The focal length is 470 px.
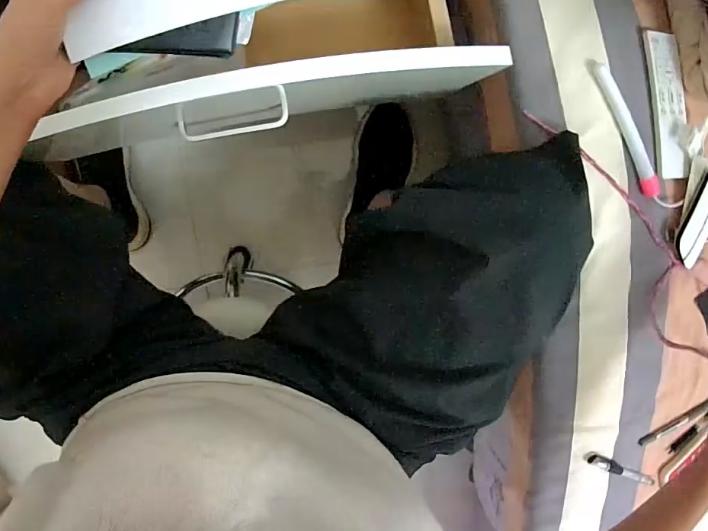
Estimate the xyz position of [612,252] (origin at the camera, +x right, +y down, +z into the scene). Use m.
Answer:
(0.244, -0.010, 0.389)

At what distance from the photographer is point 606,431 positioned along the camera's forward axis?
1.431ft

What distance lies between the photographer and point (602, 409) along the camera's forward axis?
0.43 meters

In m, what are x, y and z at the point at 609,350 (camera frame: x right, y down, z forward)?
(0.259, 0.085, 0.415)

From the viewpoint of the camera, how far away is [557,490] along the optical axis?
45.7 centimetres

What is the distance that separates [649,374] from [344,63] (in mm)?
441

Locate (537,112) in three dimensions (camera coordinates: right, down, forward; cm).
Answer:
(16.5, -13.2, 37.4)

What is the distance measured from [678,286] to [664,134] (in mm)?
158

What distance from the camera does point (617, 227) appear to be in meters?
0.38

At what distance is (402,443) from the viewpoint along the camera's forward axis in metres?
0.39

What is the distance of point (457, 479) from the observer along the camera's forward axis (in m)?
0.89

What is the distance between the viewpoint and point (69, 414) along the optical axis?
13.83 inches

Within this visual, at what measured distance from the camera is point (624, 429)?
43.9cm

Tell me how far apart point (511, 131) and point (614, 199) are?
0.387 feet

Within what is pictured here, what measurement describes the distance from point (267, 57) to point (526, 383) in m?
0.43

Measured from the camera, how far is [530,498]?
48.0 centimetres
